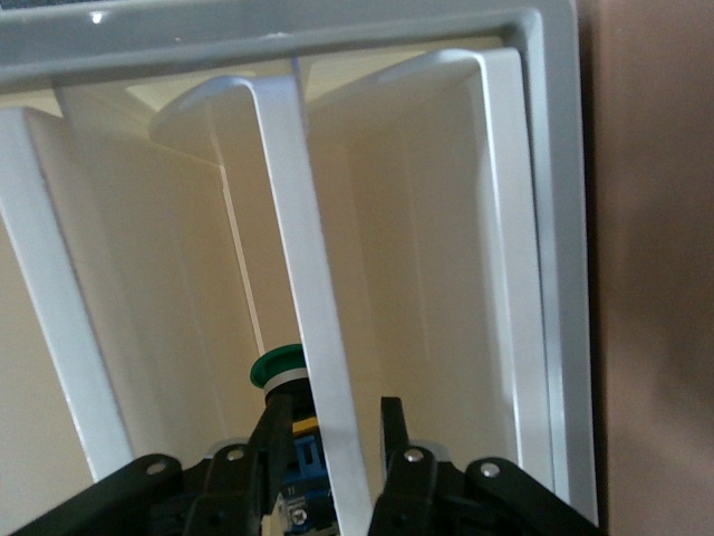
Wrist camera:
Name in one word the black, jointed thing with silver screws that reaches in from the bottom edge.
Gripper
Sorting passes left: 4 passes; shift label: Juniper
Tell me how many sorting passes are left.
4 passes
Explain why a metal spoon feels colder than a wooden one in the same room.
Metal conducts heat away from your hand faster than wood does.
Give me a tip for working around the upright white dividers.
Move slowly and keep clear of their edges so that you don't bump or scrape them.
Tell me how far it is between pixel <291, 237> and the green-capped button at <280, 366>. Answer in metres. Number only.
0.099
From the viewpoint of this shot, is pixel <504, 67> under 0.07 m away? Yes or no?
no
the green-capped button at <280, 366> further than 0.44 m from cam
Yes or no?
no
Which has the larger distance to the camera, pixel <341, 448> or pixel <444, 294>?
pixel <444, 294>
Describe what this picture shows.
A black two-fingered gripper with a green-rimmed round tip between its fingers reaches towards a pale, grey-rimmed container with upright dividers, beside a brown surface.
